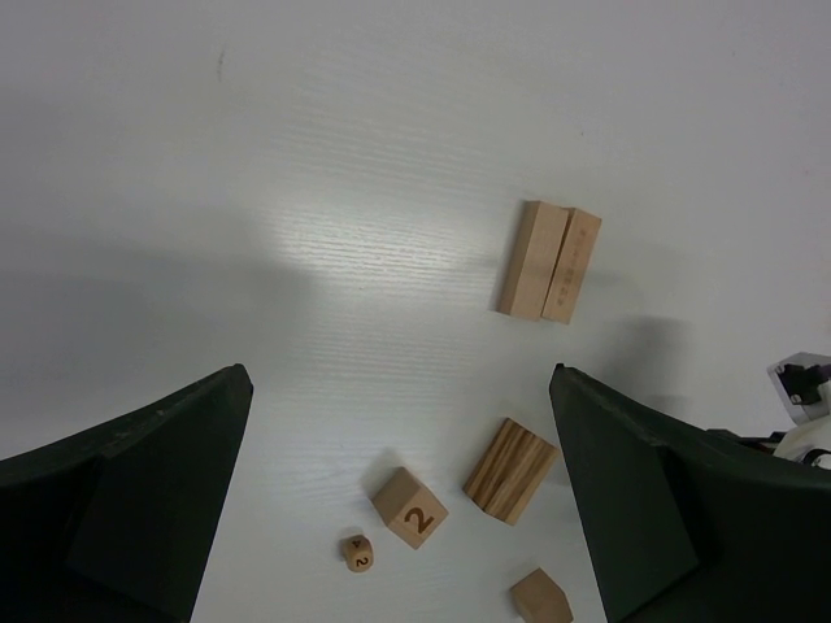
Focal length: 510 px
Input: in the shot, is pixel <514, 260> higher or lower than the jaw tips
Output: Higher.
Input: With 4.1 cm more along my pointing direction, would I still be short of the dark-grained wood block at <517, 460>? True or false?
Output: True.
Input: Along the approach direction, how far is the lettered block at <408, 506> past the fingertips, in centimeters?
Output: 2.4
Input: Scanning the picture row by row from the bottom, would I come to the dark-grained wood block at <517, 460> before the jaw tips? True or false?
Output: True.
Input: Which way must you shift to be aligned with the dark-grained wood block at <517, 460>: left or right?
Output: right
